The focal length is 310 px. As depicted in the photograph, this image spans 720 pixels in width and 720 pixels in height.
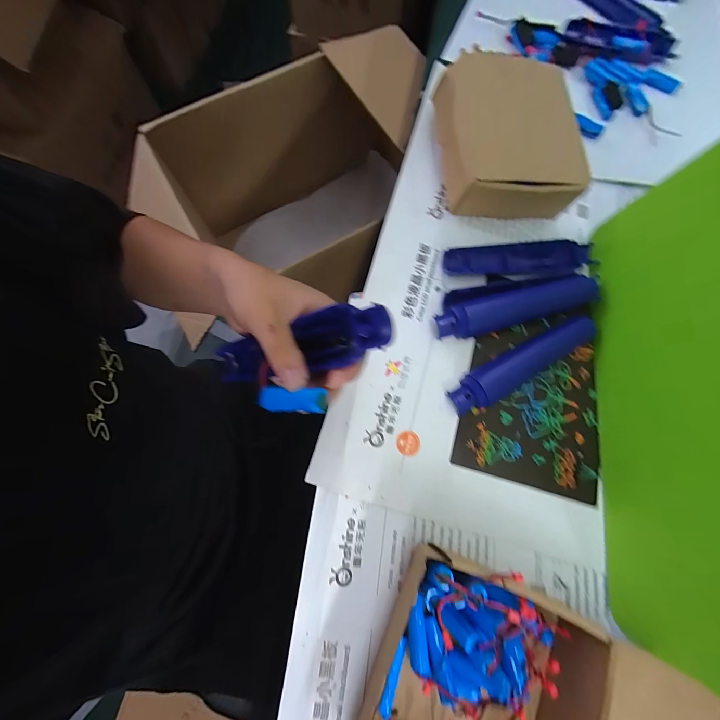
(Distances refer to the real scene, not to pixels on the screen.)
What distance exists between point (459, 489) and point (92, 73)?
1247 millimetres

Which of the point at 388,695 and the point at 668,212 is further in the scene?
the point at 668,212

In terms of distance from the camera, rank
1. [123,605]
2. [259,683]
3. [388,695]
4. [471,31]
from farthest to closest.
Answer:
[471,31] > [259,683] > [123,605] > [388,695]

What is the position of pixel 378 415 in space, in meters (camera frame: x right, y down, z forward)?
(0.019, 0.054, 0.307)

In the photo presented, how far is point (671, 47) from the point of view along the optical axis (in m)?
0.420

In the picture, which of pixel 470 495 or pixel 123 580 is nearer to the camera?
pixel 470 495

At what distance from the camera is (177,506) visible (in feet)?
1.256

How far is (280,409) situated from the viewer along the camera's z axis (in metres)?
0.202

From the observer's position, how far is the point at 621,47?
1.346 feet

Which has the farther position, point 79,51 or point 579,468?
point 79,51

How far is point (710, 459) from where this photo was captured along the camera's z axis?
325 millimetres

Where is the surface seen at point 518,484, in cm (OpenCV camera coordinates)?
(15.1, 11.8, 29.8)

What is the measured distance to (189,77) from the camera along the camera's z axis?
1.068 metres

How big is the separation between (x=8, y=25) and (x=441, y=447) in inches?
45.40

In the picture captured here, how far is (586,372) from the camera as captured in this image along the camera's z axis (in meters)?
0.331

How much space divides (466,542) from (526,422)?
0.128 meters

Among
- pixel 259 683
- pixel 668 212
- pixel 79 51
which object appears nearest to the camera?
pixel 668 212

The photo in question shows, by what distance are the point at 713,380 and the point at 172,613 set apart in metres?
0.617

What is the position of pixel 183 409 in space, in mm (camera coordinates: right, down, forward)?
(-222, 62, 397)

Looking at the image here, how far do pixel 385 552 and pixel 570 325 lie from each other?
288mm

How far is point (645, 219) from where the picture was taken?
301mm

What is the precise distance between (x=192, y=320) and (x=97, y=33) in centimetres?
84.9

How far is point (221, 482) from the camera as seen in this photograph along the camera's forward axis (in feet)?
1.333
